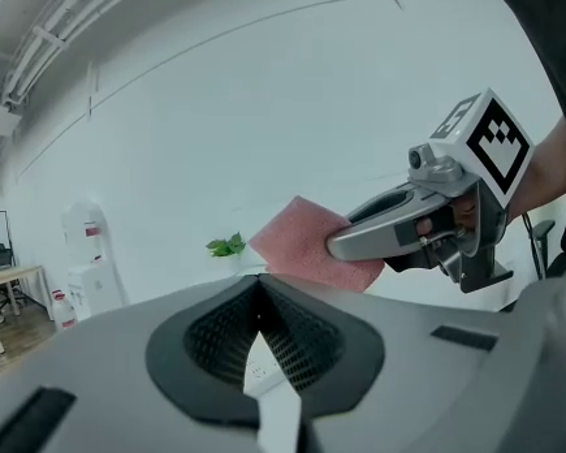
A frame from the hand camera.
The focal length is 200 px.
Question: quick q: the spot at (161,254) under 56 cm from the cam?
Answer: No

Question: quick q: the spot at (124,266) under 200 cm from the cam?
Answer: Yes

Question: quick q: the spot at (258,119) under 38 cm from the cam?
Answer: No

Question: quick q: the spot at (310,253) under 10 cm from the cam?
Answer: No

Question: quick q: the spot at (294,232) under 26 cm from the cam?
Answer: Yes

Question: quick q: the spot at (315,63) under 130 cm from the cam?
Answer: Yes

